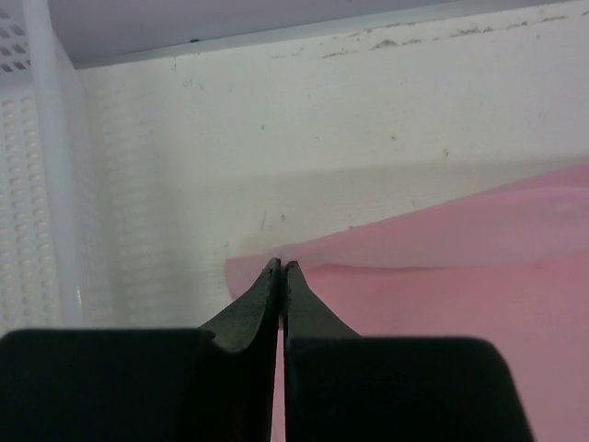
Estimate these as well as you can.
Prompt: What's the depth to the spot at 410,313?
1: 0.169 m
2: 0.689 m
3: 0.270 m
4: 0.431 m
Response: 3: 0.270 m

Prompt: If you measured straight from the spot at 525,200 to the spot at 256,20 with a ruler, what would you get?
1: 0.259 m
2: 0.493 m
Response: 1: 0.259 m

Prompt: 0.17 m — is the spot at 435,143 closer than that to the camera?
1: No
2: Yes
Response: 1: No

